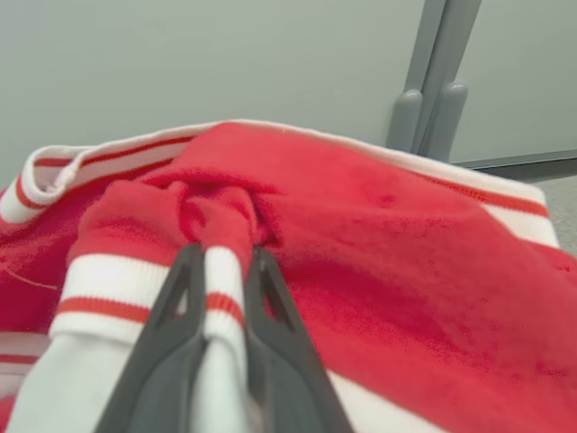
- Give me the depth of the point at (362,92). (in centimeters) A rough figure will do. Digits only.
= 66
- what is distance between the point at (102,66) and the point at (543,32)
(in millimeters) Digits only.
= 572
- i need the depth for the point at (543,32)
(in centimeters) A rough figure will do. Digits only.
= 68
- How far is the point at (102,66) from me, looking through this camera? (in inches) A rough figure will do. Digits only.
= 21
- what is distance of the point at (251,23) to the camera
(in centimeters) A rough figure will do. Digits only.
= 55
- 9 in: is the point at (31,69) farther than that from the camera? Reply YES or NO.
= YES.
